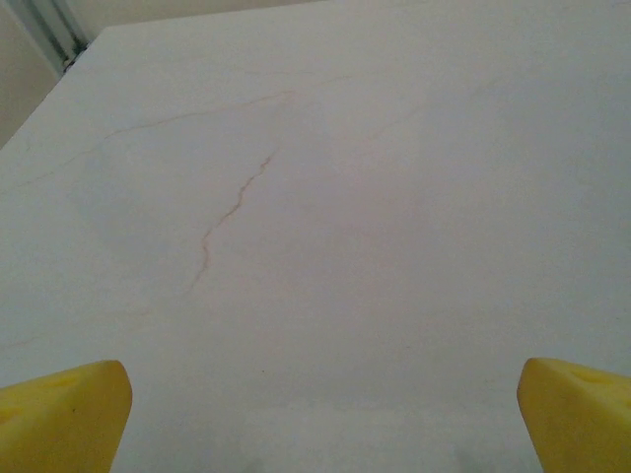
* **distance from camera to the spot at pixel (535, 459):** 12.4 centimetres
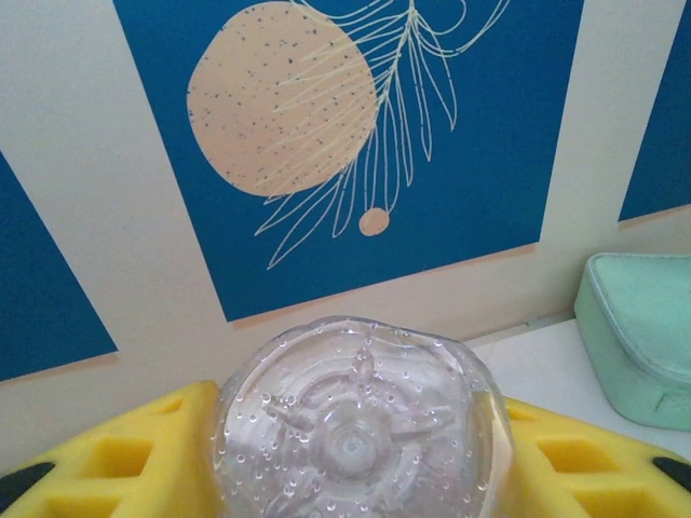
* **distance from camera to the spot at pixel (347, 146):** 42.3 centimetres
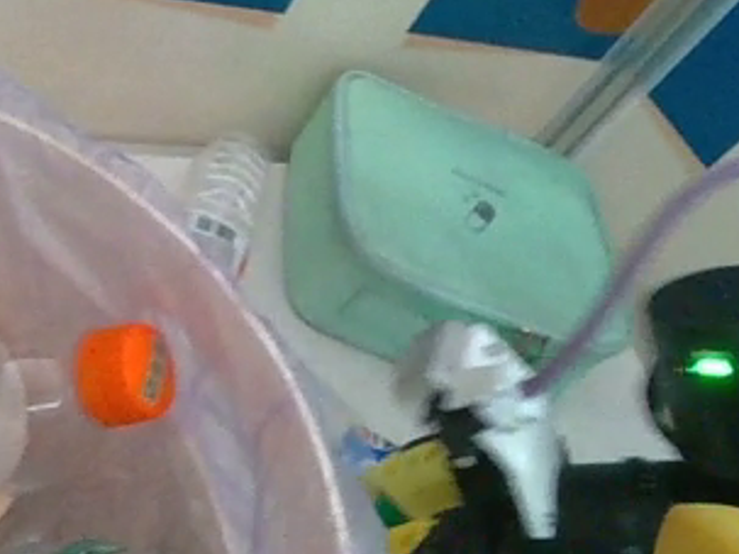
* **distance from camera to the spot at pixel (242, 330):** 28.5 centimetres
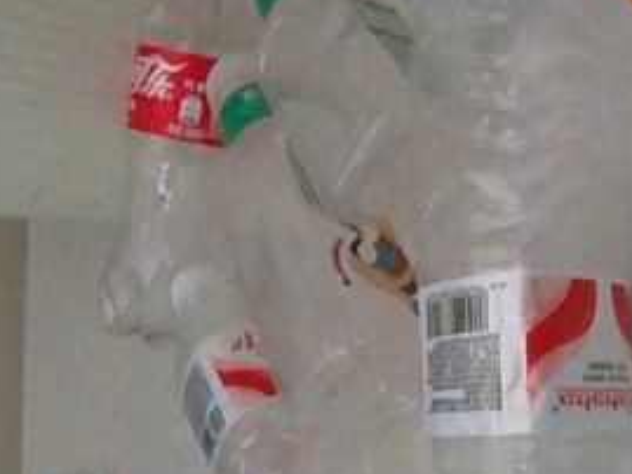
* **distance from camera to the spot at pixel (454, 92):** 30.5 centimetres
